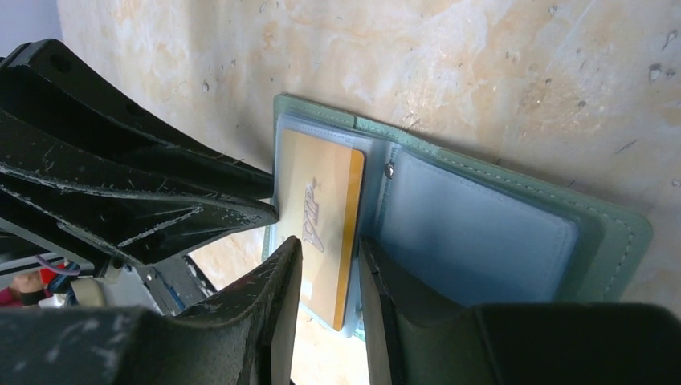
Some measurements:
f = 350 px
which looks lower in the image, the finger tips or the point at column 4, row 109 The finger tips
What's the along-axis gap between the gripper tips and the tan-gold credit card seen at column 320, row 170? About 1.0 inches
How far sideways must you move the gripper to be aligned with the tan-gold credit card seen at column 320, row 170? Left: 0.2 inches
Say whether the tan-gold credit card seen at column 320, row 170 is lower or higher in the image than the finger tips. Higher
